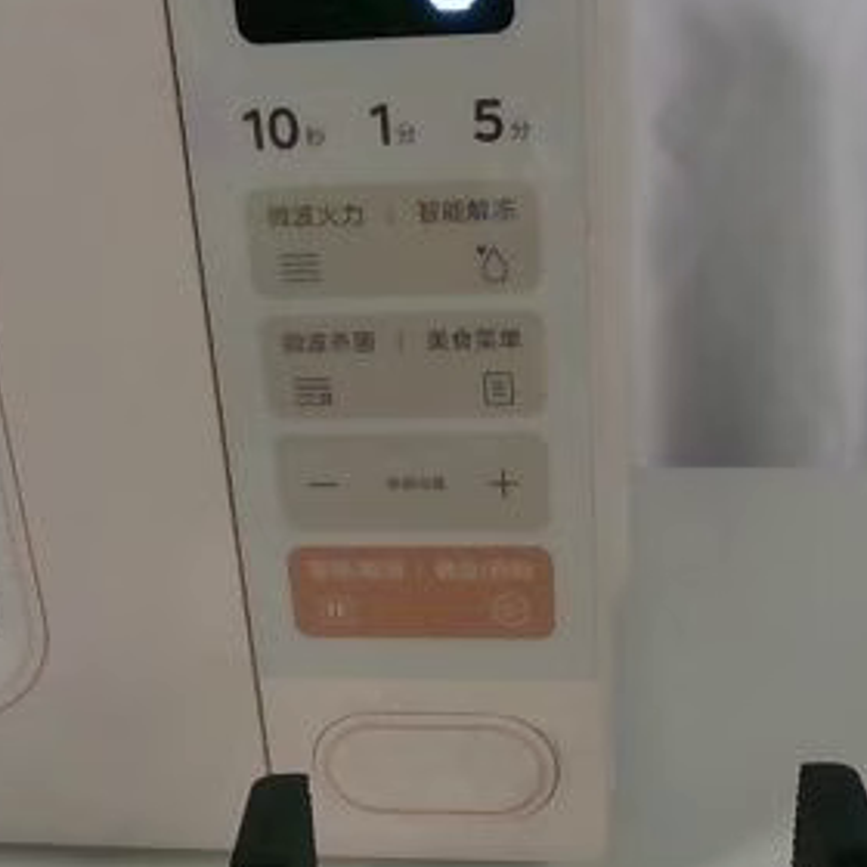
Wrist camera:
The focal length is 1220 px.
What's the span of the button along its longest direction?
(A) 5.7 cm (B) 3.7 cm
A
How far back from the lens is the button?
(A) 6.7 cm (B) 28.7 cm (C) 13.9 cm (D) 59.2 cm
B
